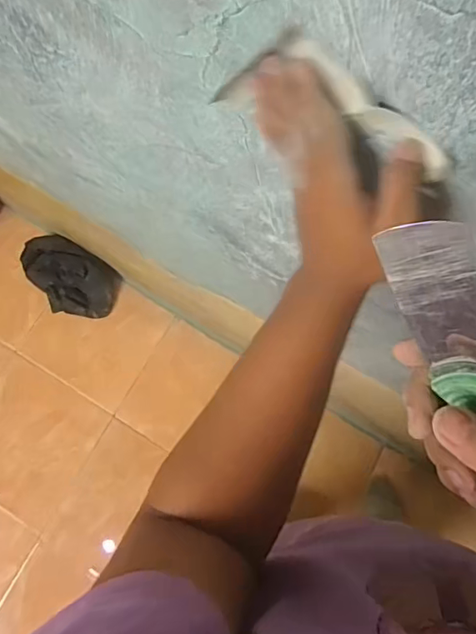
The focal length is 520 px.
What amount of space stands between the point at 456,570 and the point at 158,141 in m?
0.413

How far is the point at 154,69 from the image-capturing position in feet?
1.209

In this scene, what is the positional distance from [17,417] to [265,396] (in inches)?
44.42

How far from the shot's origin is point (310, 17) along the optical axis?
0.819ft

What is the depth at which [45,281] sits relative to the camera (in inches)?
52.49

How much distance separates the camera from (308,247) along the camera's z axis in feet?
1.181

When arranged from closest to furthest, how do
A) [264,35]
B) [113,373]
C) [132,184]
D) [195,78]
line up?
[264,35]
[195,78]
[132,184]
[113,373]

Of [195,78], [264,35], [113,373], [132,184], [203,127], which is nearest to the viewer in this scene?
[264,35]

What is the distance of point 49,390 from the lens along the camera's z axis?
4.374 ft

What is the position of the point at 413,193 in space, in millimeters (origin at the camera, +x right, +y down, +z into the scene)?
(102, -73, 299)

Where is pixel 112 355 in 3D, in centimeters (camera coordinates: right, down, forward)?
(-32.6, 9.3, 134.7)

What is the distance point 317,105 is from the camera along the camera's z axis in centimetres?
29.4

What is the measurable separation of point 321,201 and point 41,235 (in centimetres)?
116.4

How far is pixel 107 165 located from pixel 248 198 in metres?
0.232

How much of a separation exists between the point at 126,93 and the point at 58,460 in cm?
108.5

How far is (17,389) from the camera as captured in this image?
132.1 centimetres

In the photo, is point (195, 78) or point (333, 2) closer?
point (333, 2)

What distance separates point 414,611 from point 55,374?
45.44 inches

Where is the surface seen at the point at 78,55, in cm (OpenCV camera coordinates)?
(-13.7, -22.3, 40.7)

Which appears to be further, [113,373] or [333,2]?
[113,373]

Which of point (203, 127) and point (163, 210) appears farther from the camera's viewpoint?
point (163, 210)

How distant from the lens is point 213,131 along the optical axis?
41.1cm

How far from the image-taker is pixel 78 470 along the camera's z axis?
1.301 metres
